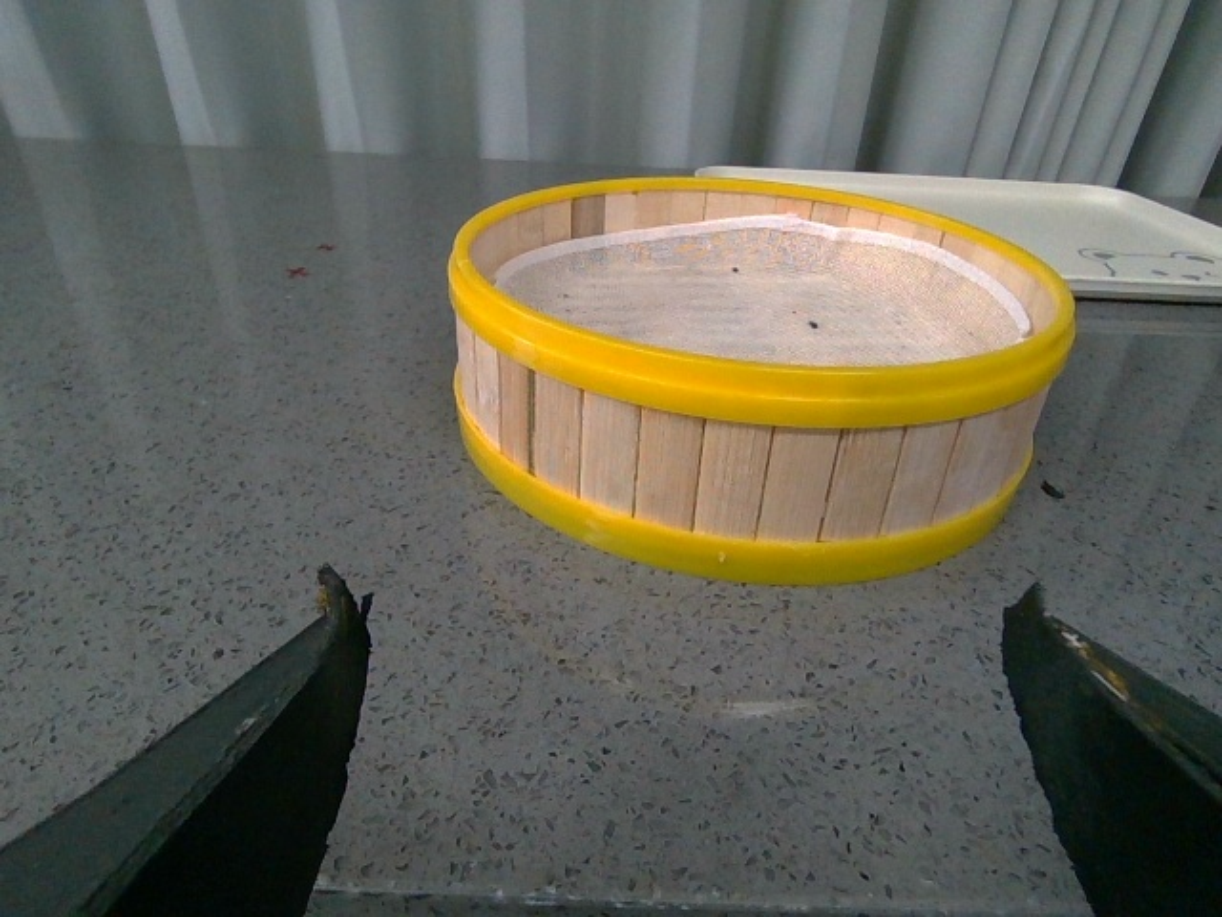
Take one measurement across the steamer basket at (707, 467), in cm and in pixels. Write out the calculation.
Real size ≈ 18.1 cm
Edges: (458, 355), (1040, 408)
Apparent size = √((1040 − 458)² + (408 − 355)²) = 584 px
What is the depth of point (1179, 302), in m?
0.463
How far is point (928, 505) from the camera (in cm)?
21.8
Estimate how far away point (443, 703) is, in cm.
18.2
